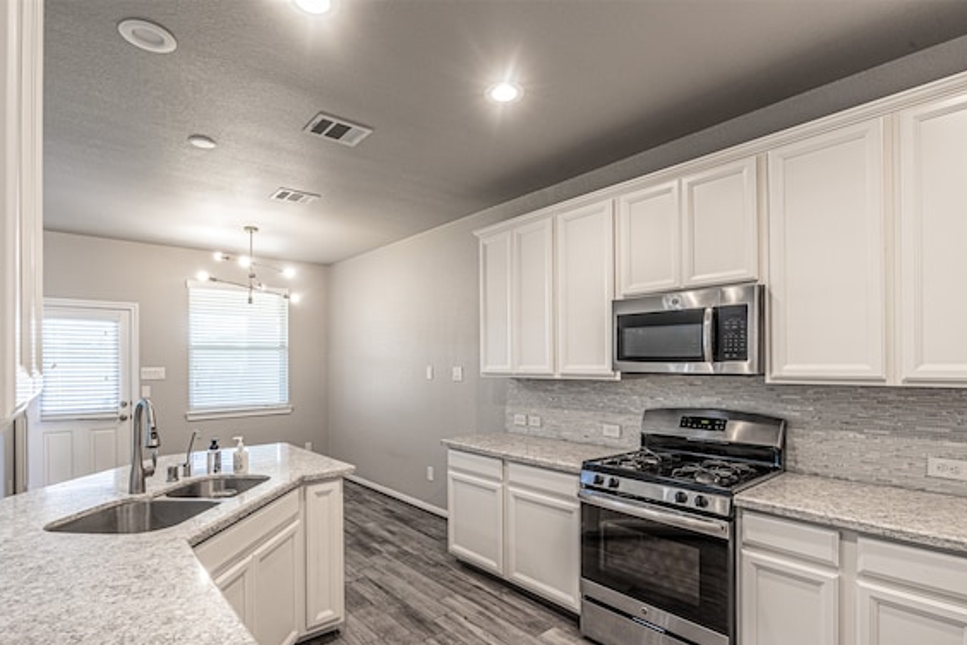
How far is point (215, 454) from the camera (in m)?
2.672
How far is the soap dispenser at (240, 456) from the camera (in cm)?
260.0
